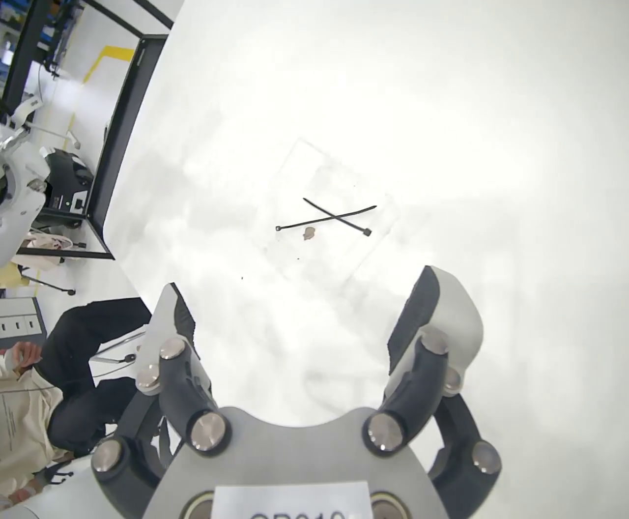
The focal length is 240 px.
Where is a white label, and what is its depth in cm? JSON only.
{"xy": [332, 500], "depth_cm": 4.9}
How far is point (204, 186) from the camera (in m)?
0.304
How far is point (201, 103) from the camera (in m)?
0.310
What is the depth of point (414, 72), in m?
0.180
